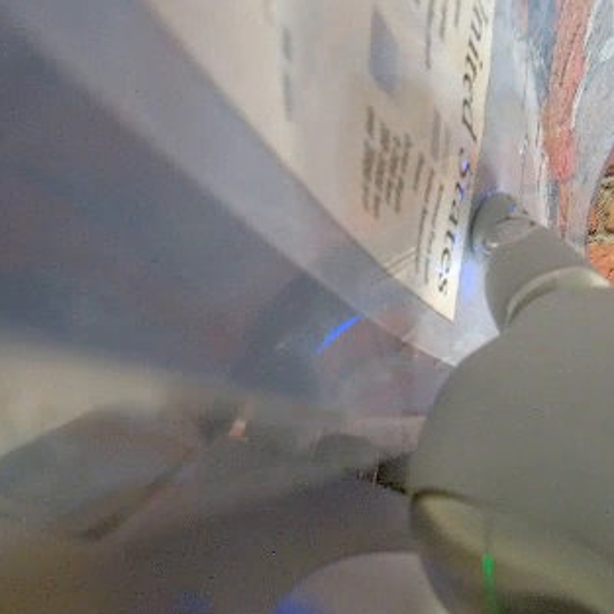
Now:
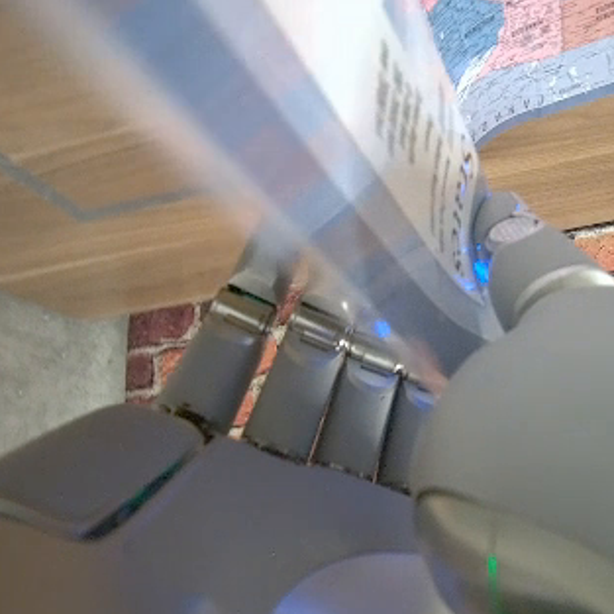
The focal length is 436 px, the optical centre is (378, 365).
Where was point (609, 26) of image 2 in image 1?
out of view
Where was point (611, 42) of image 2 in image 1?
out of view
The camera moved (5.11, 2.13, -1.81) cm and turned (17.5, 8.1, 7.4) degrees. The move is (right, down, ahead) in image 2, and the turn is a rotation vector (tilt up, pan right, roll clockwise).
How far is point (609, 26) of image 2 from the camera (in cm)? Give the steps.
Same point in image 1: out of view, so can't triangulate
Depth by eye ~ 32.8 cm
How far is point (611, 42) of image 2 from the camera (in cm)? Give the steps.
Same point in image 1: out of view, so can't triangulate
Depth by eye ~ 34.2 cm
